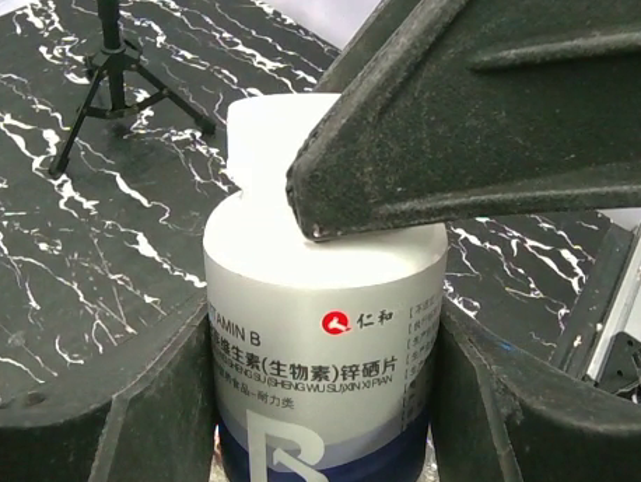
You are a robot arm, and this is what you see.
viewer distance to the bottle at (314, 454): 4.2 in
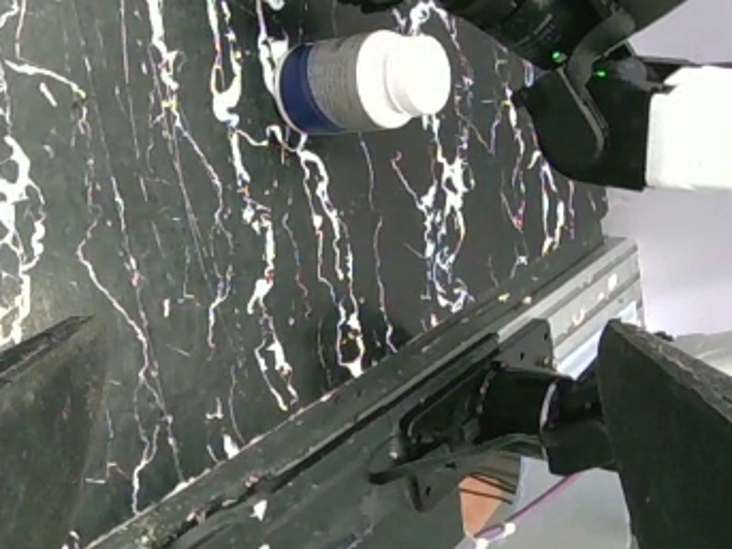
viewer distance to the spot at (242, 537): 18.1 in
